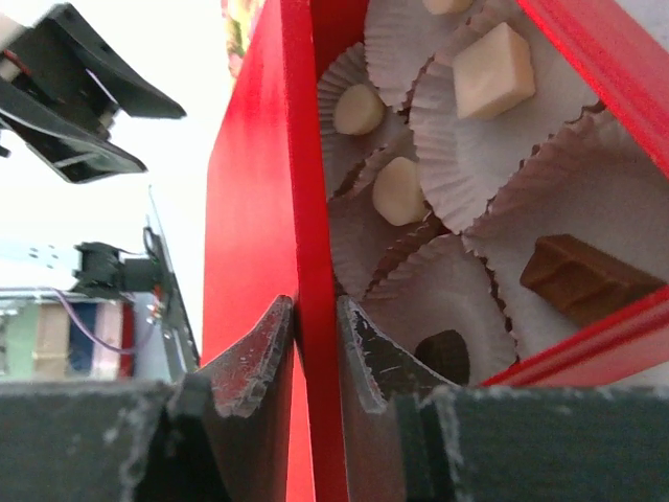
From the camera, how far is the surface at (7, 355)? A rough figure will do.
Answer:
40 inches
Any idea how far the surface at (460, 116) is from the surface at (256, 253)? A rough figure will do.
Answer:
4 inches
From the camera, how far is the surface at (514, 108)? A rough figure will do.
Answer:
7 inches
